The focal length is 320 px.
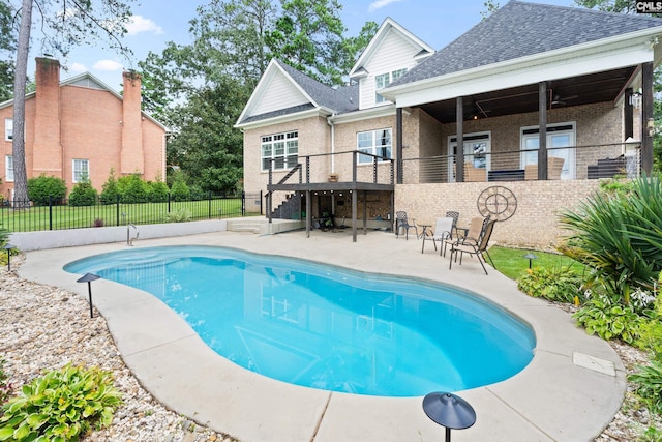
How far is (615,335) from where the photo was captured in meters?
3.79

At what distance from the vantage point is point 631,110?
440 inches

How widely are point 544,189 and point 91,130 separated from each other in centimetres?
2717

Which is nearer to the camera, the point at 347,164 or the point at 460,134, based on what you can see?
the point at 460,134

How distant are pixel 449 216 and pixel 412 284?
5879mm

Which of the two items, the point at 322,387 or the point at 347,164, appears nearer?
the point at 322,387

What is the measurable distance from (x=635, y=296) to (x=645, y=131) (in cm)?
796

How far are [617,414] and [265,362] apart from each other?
11.2ft

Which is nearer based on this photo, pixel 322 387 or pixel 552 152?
pixel 322 387

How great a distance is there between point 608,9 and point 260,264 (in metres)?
31.0

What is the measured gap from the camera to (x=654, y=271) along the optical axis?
3.96m

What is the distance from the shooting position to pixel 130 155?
921 inches

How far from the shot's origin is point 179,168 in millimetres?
32438

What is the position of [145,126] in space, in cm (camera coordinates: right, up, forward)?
(-1452, 736, 2469)

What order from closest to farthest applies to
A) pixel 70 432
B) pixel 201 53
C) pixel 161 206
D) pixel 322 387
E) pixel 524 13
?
pixel 70 432, pixel 322 387, pixel 524 13, pixel 161 206, pixel 201 53

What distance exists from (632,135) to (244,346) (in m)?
14.4

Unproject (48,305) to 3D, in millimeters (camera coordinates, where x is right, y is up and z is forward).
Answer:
(-4417, -1324, 4930)

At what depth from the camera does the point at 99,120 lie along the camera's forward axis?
22.7 m

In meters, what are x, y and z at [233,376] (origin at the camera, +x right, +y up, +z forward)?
(-0.92, -1.46, 2.96)

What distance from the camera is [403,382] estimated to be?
11.9 ft

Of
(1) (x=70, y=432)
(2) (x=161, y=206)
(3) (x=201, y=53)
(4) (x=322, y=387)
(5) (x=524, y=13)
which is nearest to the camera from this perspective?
(1) (x=70, y=432)

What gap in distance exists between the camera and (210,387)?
9.11ft

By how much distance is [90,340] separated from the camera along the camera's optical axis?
149 inches
